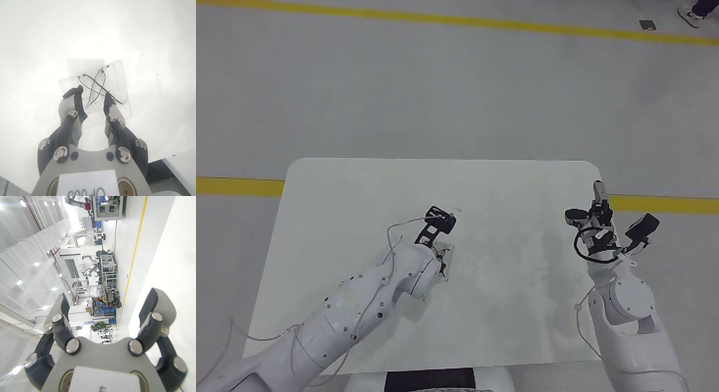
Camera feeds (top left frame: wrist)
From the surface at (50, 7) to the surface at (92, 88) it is 14.0 cm.
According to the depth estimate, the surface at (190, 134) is 20.9 cm from the camera.
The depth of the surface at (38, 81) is 15.7 cm.
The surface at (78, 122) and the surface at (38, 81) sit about 13.4 cm from each other.
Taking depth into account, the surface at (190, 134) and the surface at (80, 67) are 29.3 cm apart.
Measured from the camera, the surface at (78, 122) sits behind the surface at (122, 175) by 3.6 cm.
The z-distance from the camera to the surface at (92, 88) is 16.4 cm.
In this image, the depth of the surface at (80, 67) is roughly 15.0 cm.
